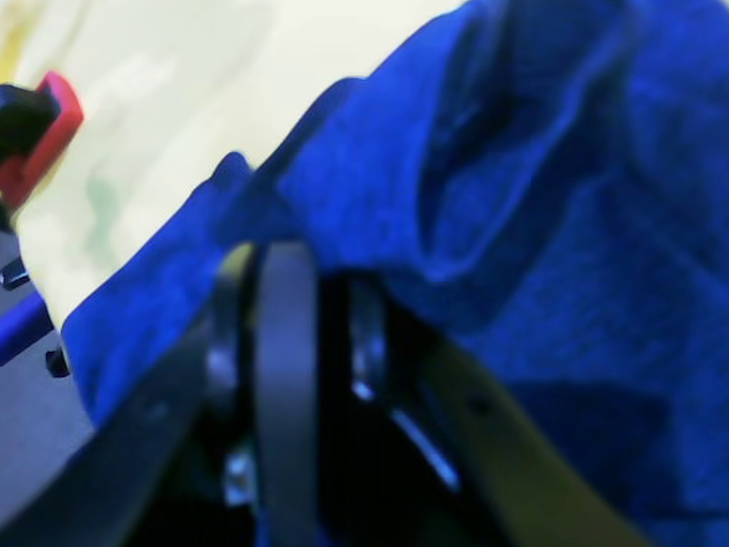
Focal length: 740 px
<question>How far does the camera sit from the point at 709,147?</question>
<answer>138 mm</answer>
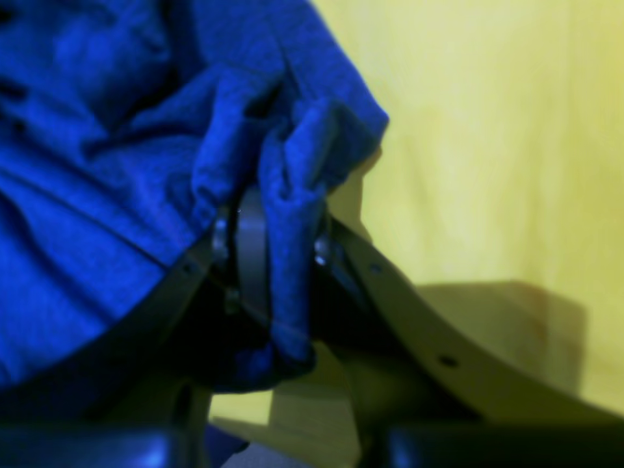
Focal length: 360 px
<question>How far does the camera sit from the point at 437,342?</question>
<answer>61 mm</answer>
